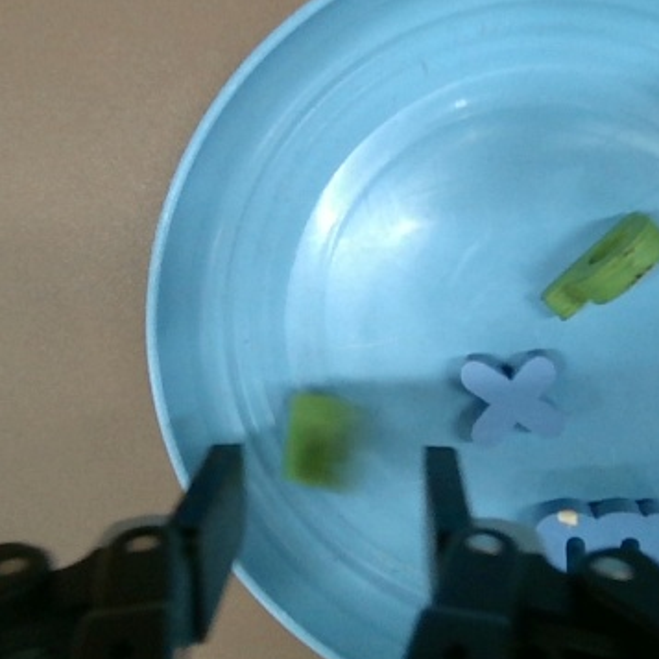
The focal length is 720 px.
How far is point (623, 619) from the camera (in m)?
0.097
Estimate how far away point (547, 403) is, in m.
0.189
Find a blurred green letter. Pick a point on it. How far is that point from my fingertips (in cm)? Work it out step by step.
Where the fingertips would meet: at (330, 511), depth: about 16.4 cm
Blurred green letter: at (318, 440), depth: about 19.4 cm
Ahead = object depth - fingertip depth = 19.4 - 16.4 = 3.0 cm
Right of the fingertips: about -0.5 cm
Down from the fingertips: about -0.8 cm
Distance = sqrt(ahead^2 + right^2 + down^2) = sqrt(3.0^2 + (-0.5)^2 + (-0.8)^2) = 3.1 cm
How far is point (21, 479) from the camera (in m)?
0.223
